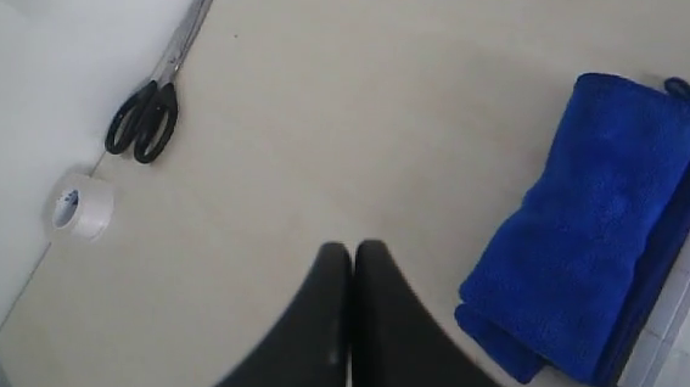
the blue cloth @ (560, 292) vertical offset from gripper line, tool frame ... Down: 101 mm
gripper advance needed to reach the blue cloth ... 135 mm
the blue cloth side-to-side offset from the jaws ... Right: 97 mm
